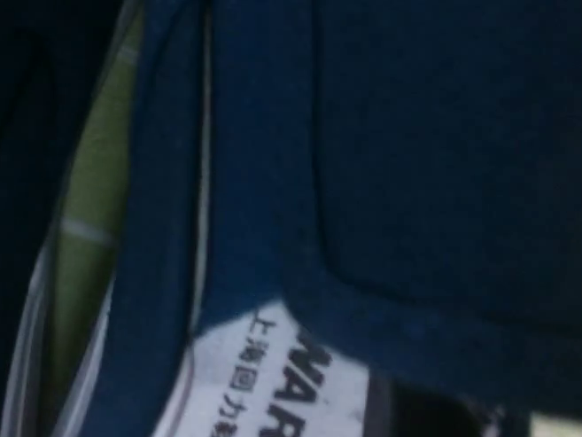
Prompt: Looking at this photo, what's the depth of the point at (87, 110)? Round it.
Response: 14 centimetres from the camera.

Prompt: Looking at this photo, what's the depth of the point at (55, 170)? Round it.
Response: 13 centimetres from the camera.

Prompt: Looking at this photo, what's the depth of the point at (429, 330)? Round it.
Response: 7 centimetres from the camera.

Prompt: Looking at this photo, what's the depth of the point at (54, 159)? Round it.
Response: 13 centimetres from the camera.

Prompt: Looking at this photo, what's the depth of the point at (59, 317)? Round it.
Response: 17 centimetres from the camera.

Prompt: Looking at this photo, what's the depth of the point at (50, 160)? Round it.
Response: 13 centimetres from the camera.

